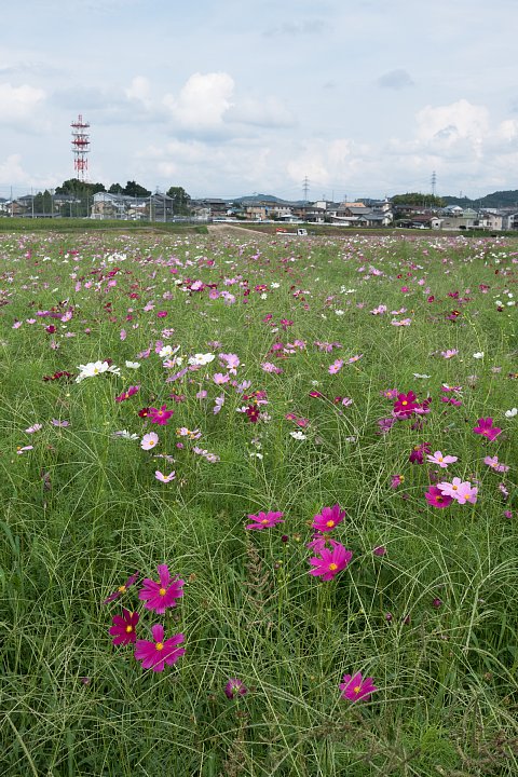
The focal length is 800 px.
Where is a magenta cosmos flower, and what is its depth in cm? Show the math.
Pixel: (159, 650)
Opposite edges: (136, 658), (183, 639)
Apparent span = sqrt((183 - 136)^2 + (658 - 639)^2) = 51 px
Actual span: about 7.5 cm
Depth = focal length * actual span / apparent span = 800 * 7.5 / 51 = 117.6 cm
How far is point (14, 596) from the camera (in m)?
1.208
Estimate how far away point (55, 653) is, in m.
1.193
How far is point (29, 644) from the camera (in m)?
1.199
